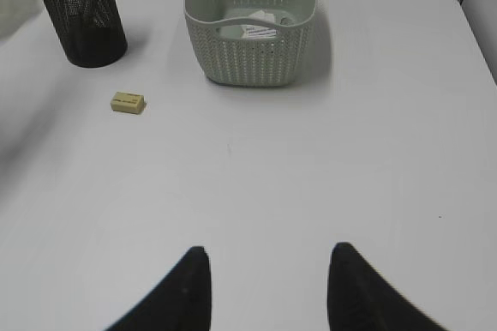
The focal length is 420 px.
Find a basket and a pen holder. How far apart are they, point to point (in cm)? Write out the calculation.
Basket: pixel (248, 60), depth: about 48.2 cm
Pen holder: pixel (86, 33), depth: about 51.0 cm
Offset across the image: about 20.1 cm
Depth offset = 51.0 - 48.2 = 2.8 cm
Distance = sqrt(offset across the image^2 + depth offset^2) = sqrt(20.1^2 + 2.8^2) = 20.3 cm
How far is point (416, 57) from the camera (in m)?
0.568
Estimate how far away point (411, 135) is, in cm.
48.1
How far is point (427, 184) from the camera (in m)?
0.438
